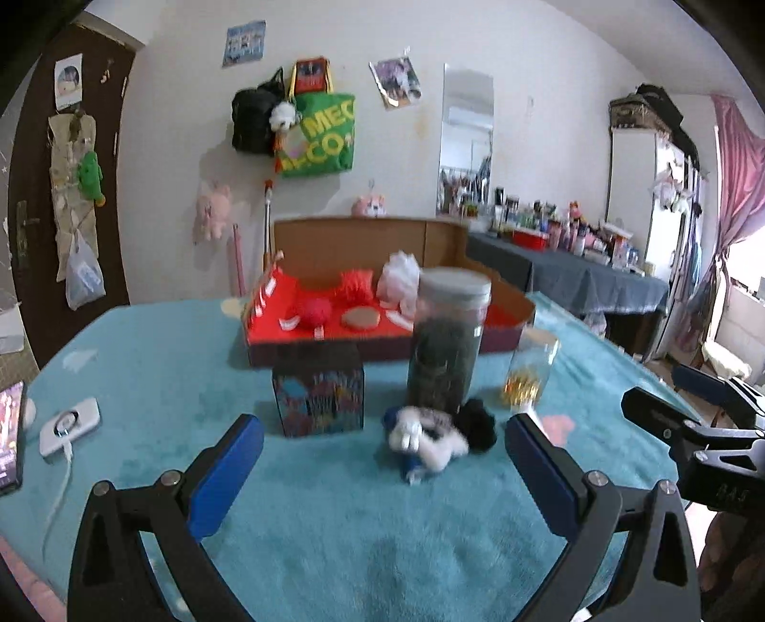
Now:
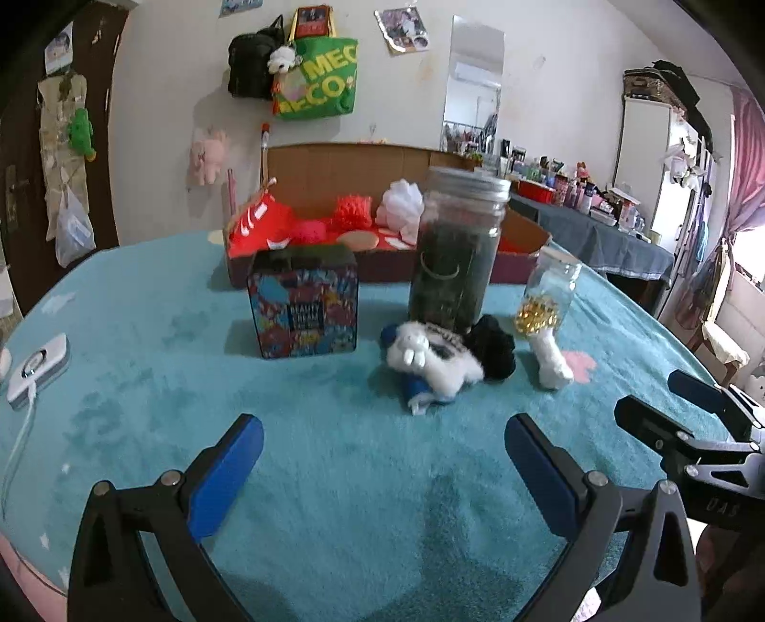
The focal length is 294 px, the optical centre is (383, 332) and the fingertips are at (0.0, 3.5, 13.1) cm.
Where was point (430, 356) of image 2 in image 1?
[423, 440]
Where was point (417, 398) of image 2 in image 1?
[413, 471]
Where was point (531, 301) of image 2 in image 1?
[514, 376]
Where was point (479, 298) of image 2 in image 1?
[465, 383]
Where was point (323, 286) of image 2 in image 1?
[335, 385]
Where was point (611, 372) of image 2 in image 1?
[589, 431]
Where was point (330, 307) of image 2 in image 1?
[341, 400]
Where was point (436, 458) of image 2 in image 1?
[428, 517]
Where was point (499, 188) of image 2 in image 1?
[482, 292]
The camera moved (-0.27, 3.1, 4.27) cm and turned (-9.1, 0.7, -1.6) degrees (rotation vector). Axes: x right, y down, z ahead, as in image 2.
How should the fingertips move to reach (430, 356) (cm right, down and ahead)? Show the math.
In image 1: (423, 440)
Lens distortion: too large to triangulate
Depth ~ 16.5 cm
Right of the camera = (x - centre x) * depth / focal length = (430 - 383) * 16.5 / 294 = 2.6 cm
Down from the camera = (y - centre y) * depth / focal length = (356 - 332) * 16.5 / 294 = 1.3 cm
From the fingertips = (right, down, depth) - fingertips = (2.6, 1.3, 16.5) - (0.0, 3.5, 13.1) = (2.6, -2.2, 3.4) cm
Would the fingertips close on that exact spot? no
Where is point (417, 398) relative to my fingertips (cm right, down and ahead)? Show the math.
In image 1: (413, 471)
Lens distortion: too large to triangulate
Depth ~ 16.2 cm
Right of the camera = (x - centre x) * depth / focal length = (417 - 383) * 16.2 / 294 = 1.9 cm
Down from the camera = (y - centre y) * depth / focal length = (398 - 332) * 16.2 / 294 = 3.6 cm
From the fingertips = (right, down, depth) - fingertips = (1.9, 3.6, 16.2) - (0.0, 3.5, 13.1) = (1.9, 0.1, 3.1) cm
Would the fingertips close on that exact spot? no
